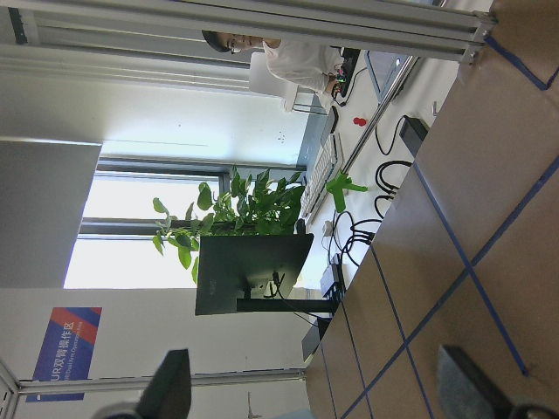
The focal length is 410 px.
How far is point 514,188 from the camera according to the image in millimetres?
511

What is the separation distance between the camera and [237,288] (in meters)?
1.270

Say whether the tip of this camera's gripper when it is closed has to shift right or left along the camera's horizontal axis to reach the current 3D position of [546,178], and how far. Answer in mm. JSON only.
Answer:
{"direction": "right", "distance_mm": 294}

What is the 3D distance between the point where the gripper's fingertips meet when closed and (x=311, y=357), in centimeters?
128.3

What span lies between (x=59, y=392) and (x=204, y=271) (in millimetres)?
705

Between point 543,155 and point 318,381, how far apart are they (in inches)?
40.07

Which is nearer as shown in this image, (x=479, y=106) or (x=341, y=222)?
(x=479, y=106)

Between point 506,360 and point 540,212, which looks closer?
point 540,212

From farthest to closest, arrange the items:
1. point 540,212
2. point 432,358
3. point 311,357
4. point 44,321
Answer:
1. point 44,321
2. point 311,357
3. point 432,358
4. point 540,212

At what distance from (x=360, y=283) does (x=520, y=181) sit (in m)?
0.525

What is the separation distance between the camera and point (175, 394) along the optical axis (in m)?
0.126

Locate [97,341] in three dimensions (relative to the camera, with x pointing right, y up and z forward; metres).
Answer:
(-1.145, -0.824, 2.526)

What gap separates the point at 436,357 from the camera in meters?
0.667

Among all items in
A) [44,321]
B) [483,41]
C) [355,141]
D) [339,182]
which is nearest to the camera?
[483,41]

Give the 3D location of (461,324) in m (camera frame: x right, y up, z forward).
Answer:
(0.269, -0.172, 0.607)

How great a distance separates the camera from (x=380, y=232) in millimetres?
873

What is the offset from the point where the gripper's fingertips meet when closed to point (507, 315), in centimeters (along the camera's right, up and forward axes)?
(27.7, -7.8, 35.7)

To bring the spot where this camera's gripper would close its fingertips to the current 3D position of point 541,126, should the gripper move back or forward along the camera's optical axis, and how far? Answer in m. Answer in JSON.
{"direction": "forward", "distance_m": 0.314}

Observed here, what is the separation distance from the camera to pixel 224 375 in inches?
54.23

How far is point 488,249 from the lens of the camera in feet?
1.824

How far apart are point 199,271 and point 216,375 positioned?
444mm

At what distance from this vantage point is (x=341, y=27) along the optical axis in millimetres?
521

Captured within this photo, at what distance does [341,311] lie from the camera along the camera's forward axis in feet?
3.555

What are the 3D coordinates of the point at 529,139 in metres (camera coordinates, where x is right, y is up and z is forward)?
(0.301, 0.085, 0.490)

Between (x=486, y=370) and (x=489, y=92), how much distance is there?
38.2 centimetres

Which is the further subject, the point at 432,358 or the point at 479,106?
the point at 432,358

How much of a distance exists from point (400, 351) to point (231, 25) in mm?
641
